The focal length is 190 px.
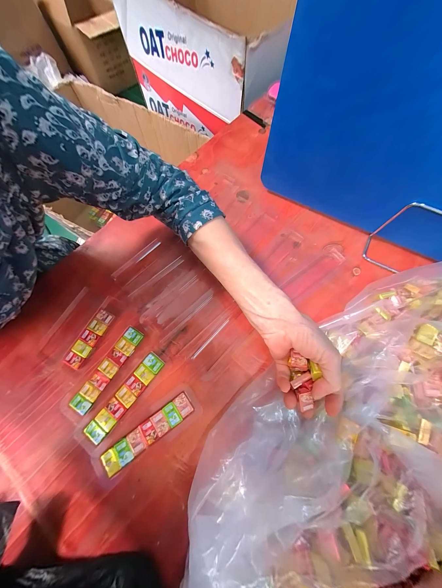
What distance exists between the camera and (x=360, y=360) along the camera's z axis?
24.6 centimetres

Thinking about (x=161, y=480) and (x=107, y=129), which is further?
(x=161, y=480)

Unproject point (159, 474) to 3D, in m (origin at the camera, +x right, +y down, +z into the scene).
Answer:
(-0.074, 0.217, 0.227)

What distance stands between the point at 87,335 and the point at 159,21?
2.510 feet

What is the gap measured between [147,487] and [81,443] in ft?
0.315

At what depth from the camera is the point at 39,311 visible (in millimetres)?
296

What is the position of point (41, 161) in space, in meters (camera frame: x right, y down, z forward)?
(-0.154, -0.114, 0.162)

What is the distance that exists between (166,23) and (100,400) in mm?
826

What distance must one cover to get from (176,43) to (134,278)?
0.643m

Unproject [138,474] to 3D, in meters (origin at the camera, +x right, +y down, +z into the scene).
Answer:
(-0.099, 0.217, 0.226)

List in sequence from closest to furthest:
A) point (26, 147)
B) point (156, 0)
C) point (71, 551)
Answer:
point (26, 147)
point (71, 551)
point (156, 0)

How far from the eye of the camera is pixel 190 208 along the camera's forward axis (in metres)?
0.220

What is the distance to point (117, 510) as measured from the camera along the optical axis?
0.713ft

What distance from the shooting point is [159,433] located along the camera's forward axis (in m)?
0.232

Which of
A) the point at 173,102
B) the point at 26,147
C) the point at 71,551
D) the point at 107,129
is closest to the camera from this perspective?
the point at 26,147

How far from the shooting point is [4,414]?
0.248 meters

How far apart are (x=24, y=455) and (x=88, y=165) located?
0.349m

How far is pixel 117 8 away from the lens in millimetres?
523

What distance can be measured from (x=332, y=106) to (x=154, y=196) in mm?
223

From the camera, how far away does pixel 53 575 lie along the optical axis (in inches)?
7.29

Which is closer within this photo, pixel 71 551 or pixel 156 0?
pixel 71 551

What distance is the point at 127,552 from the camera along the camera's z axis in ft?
0.672

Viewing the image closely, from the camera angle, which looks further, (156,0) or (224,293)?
(156,0)
